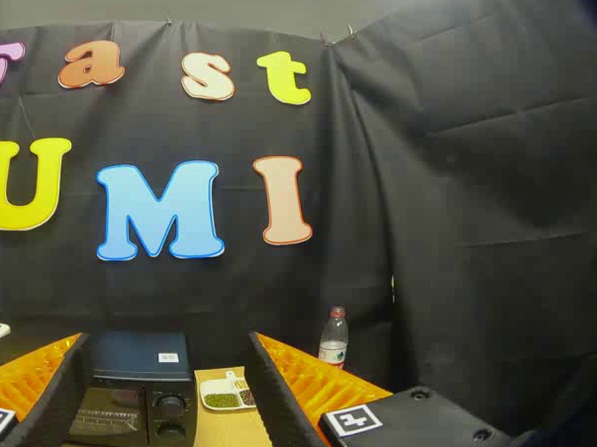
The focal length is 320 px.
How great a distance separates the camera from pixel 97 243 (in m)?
0.681

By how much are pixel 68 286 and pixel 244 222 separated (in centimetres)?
51.0

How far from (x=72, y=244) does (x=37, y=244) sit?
0.101 metres

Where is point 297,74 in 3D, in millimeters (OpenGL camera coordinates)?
(39, 612, -1058)

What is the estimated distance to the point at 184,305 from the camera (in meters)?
0.763

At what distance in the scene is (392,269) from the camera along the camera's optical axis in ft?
2.990

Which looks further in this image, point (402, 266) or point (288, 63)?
point (288, 63)

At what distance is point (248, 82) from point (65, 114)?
60.2 centimetres

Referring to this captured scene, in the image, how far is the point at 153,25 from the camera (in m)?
0.862

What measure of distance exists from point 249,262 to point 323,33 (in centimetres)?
125.5

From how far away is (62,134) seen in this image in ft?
2.201

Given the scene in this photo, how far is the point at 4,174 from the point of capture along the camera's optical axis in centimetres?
57.3

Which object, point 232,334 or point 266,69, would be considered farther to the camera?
point 266,69

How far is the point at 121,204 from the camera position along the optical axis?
2.368 ft

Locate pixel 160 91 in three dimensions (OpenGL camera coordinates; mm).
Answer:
(-390, 467, -826)

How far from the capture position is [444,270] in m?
0.784

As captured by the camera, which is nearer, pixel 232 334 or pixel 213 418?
pixel 213 418

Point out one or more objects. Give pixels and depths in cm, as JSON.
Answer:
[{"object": "toaster oven", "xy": [135, 399], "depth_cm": 30.9}]
